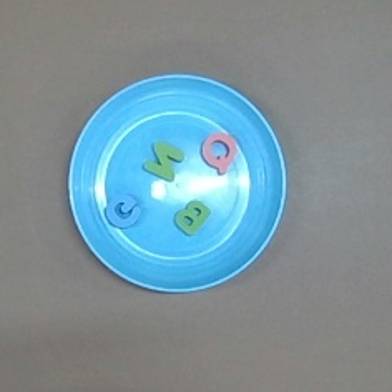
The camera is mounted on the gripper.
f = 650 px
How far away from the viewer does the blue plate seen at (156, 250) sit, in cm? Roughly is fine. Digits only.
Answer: 61
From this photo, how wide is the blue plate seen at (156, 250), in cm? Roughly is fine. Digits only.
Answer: 20
